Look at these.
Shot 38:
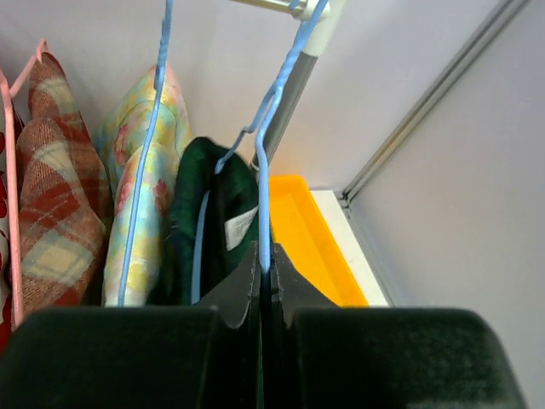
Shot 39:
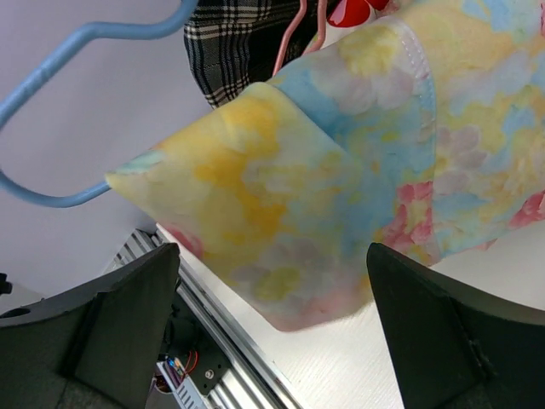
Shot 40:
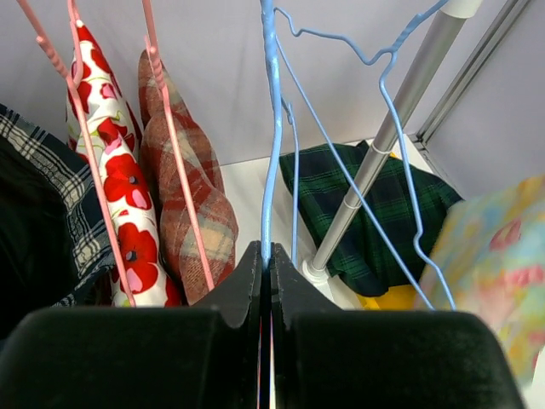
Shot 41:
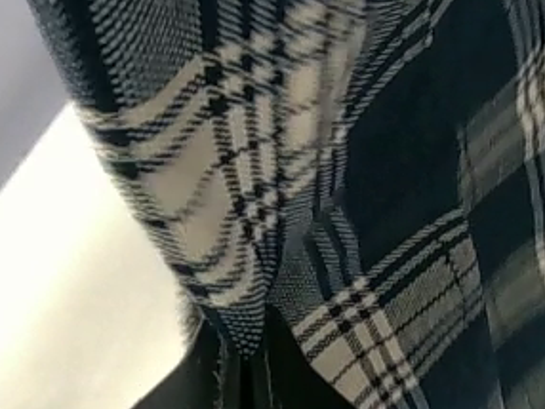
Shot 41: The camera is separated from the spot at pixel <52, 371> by 0.524 m.
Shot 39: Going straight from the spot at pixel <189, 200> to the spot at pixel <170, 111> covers 0.628 m.
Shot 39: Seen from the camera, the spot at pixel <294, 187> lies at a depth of 0.137 m.
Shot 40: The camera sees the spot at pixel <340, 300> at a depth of 0.613 m.
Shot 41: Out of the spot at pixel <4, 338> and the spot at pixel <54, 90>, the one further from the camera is the spot at pixel <54, 90>.
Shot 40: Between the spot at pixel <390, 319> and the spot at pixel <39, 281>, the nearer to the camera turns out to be the spot at pixel <390, 319>.
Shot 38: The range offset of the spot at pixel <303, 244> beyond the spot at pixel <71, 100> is 0.422 m.
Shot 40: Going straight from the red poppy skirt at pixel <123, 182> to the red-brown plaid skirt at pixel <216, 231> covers 0.101 m.
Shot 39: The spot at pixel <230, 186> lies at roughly 0.124 m from the camera.
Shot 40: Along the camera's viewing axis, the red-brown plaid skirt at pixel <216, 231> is 0.313 m out.
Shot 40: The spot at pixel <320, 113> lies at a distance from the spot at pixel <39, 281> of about 0.572 m.
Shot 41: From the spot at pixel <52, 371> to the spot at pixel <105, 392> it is 0.048 m.
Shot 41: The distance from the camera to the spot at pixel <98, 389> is 0.508 m.
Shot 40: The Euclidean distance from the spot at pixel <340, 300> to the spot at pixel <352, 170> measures 0.243 m.
